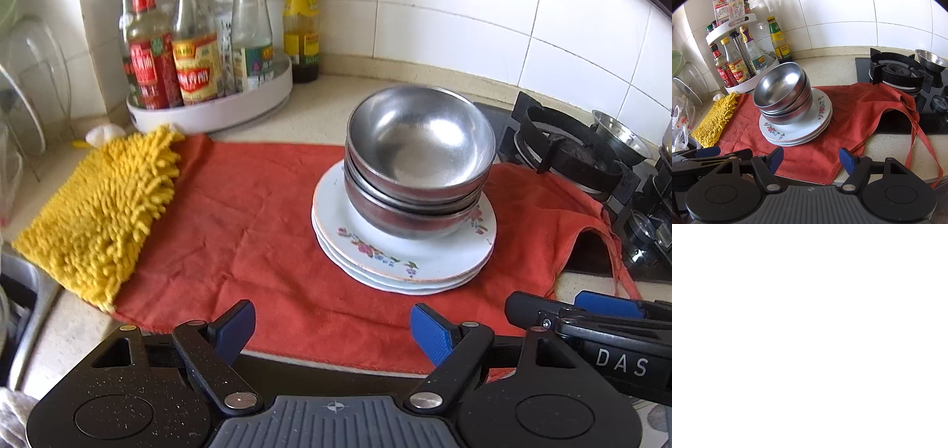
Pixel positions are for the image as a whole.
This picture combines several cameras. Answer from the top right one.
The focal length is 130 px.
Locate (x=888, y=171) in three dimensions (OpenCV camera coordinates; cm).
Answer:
(5.0, 3.4, 6.6)

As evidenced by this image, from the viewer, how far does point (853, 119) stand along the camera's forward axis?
26.5 centimetres

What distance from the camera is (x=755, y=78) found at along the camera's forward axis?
0.455 meters

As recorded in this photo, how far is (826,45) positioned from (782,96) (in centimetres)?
45.9

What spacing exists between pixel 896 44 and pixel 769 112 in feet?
2.080

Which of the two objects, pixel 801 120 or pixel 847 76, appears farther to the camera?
pixel 847 76

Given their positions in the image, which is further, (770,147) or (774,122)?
(770,147)

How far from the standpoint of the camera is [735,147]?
292mm

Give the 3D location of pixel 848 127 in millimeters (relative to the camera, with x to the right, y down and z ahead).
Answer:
(79, 21, 260)

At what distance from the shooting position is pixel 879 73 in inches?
11.73

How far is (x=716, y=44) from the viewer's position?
0.339m

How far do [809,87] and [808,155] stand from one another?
0.127 metres

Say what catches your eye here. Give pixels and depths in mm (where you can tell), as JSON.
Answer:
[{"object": "desk", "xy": [836, 55], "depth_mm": 567}, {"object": "black stove", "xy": [899, 72]}]

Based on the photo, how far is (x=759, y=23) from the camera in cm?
50.4

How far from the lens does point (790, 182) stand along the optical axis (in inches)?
8.31

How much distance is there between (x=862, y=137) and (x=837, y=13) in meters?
0.534

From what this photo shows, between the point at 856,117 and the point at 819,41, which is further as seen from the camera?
the point at 819,41

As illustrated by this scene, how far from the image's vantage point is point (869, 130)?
0.235 meters
